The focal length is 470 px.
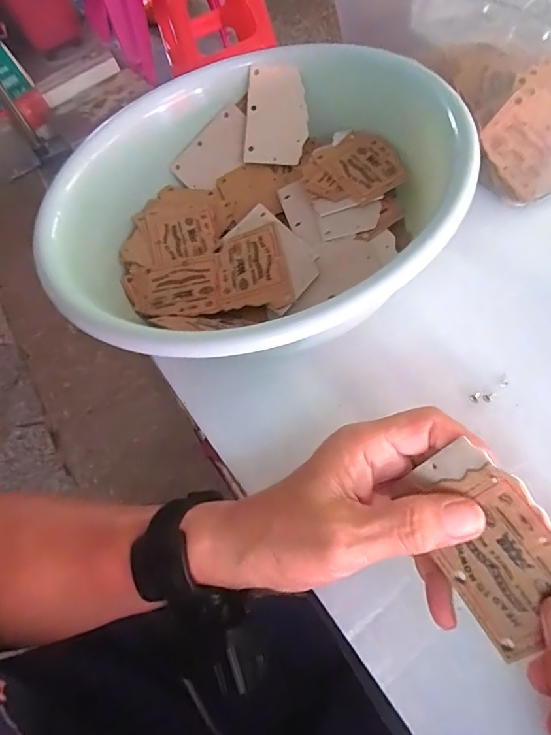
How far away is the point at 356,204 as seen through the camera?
0.34 meters

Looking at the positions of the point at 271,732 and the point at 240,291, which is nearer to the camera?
the point at 240,291

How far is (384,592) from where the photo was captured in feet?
0.90

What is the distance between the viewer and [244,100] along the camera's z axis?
1.295ft

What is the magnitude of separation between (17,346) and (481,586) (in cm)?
146.4

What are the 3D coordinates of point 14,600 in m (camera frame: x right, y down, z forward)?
(-0.149, 0.129, 0.298)

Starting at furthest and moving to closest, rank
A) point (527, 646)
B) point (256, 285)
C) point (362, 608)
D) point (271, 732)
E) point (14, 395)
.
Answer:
point (14, 395)
point (271, 732)
point (256, 285)
point (362, 608)
point (527, 646)

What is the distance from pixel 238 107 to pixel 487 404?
13.02 inches

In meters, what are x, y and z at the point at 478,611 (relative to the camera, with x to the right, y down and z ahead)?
(0.092, 0.107, 0.230)

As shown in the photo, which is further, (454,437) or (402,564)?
(402,564)

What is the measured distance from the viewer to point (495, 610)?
22.5 centimetres

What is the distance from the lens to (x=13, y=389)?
1.36m

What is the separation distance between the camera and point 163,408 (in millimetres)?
1206

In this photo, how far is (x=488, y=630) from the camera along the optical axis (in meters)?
0.23

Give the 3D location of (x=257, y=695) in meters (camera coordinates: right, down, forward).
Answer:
(-0.014, 0.264, 0.438)

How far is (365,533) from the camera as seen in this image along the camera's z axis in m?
0.21

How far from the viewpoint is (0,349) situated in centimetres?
139.6

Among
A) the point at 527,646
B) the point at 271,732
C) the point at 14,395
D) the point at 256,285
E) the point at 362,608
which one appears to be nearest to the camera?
the point at 527,646

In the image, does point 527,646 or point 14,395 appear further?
point 14,395

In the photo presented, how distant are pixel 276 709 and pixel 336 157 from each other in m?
0.45

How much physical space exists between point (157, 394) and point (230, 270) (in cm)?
92.8

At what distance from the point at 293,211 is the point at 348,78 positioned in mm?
123

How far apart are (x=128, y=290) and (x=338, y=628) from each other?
0.26 metres
